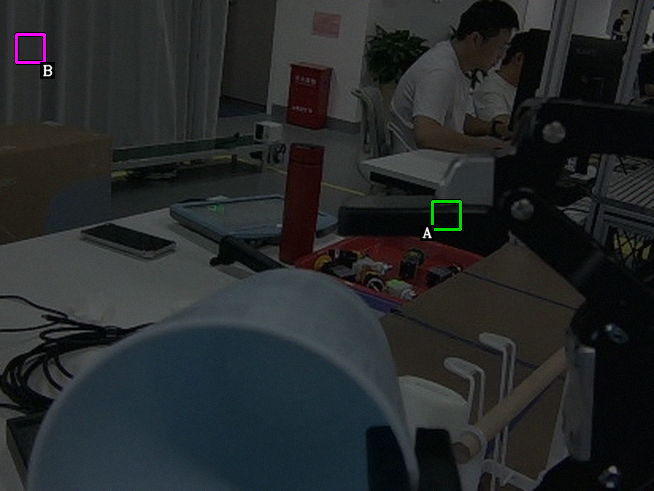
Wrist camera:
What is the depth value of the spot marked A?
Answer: 173mm
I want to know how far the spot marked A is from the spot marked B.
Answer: 3980mm
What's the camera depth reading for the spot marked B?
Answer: 3722mm
